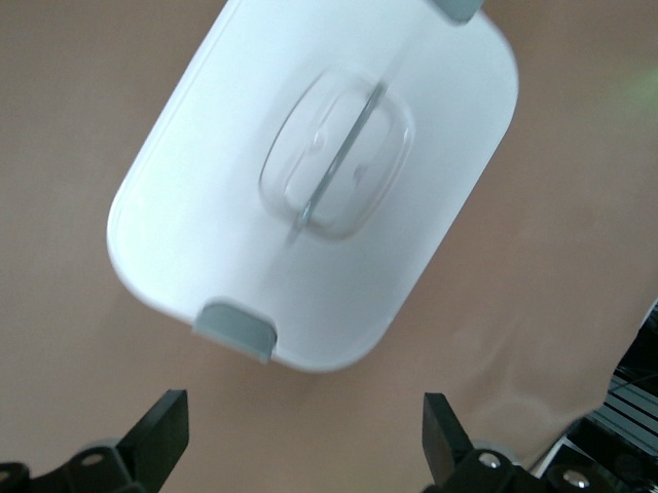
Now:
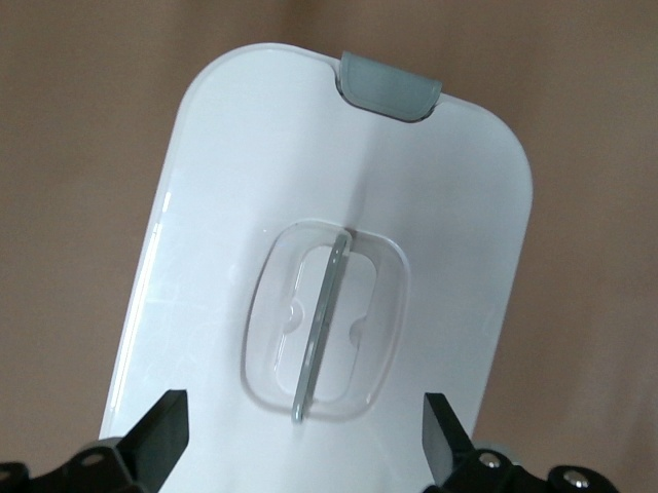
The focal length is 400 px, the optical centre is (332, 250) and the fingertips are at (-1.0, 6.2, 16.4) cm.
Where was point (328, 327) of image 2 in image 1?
[340, 162]
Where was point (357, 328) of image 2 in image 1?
[359, 171]
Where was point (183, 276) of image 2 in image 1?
[237, 72]
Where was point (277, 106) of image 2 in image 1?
out of view
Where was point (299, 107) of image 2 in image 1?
out of view
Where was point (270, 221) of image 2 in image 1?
[323, 54]
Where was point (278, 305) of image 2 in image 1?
[305, 130]
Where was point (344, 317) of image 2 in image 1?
[354, 158]
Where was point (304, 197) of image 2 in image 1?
[357, 44]
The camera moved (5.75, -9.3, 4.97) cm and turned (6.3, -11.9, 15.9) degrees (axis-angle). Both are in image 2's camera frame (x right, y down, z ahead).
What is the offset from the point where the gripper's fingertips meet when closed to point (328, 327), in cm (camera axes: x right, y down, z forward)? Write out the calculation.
Match in image 1: (340, 162)
Lens distortion: small
Without the rotation = (340, 162) rotated by (-6.3, 11.9, -15.9) degrees = (404, 195)
Shift in y = 195 - 327 = -132 px
Pixels from centre = 195 - 250 = -55 px
Depth = (focal length * move down - pixels from centre * move ahead) / shift = (400 * (-9.3) - (-55) * 4.97) / (-132) = (-3720 - (-273.35)) / (-132) = -3446.65 / (-132) = 26.1 cm
Right of the camera = (x - centre x) * depth / focal length = (328 - 332) * 26.1 / 400 = -0.3 cm
Down from the camera = (y - centre y) * depth / focal length = (327 - 250) * 26.1 / 400 = 5.0 cm
Offset = (right, down, depth) - fingertips = (-0.3, 5.0, 26.1) - (-1.0, 6.2, 16.4) = (0.7, -1.2, 9.7) cm
If I closed now, would that point be between the fingertips? no
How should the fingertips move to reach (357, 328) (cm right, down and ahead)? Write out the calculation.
Match in image 1: (359, 171)
Lens distortion: small
Without the rotation = (359, 171) rotated by (-6.3, 11.9, -15.9) degrees = (425, 198)
Shift in y = 198 - 328 = -130 px
Pixels from centre = 198 - 250 = -52 px
Depth = (focal length * move down - pixels from centre * move ahead) / shift = (400 * (-9.3) - (-52) * 4.97) / (-130) = (-3720 - (-258.44)) / (-130) = -3461.56 / (-130) = 26.6 cm
Right of the camera = (x - centre x) * depth / focal length = (357 - 332) * 26.6 / 400 = 1.7 cm
Down from the camera = (y - centre y) * depth / focal length = (328 - 250) * 26.6 / 400 = 5.2 cm
Offset = (right, down, depth) - fingertips = (1.7, 5.2, 26.6) - (-1.0, 6.2, 16.4) = (2.7, -1.0, 10.2) cm
If I closed now, would that point be between the fingertips? no
